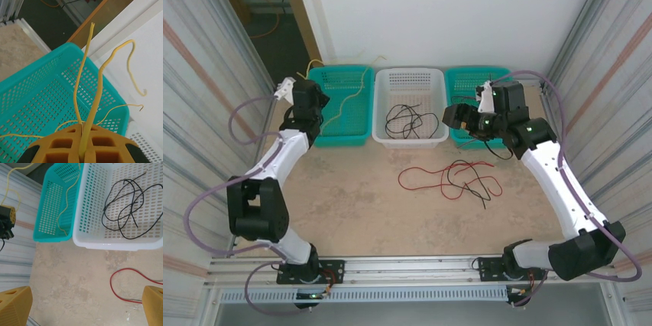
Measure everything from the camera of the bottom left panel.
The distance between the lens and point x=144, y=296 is 9.0 cm.
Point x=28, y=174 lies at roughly 345.6 cm from the camera.
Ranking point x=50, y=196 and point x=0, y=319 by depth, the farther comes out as point x=50, y=196.
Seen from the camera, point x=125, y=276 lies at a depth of 37.9 cm.
